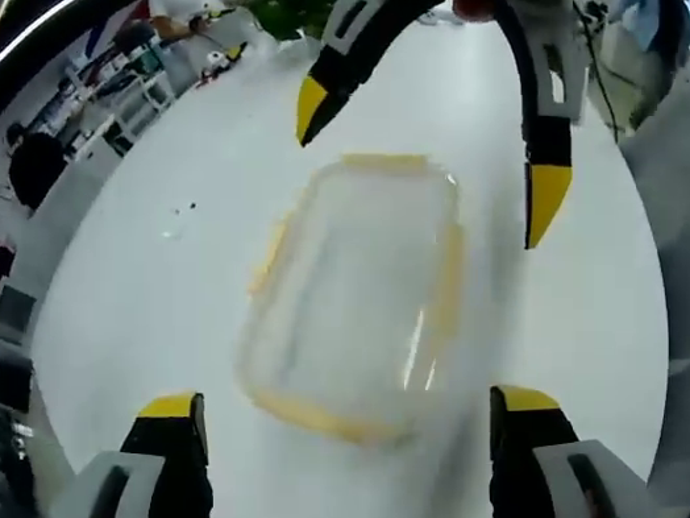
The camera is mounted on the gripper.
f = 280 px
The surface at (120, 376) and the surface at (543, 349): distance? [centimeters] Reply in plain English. Looks like 44.7 cm.
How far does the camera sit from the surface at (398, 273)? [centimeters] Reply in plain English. I'd say 22.7 cm.
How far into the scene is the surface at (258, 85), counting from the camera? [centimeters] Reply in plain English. 54.5 cm from the camera.
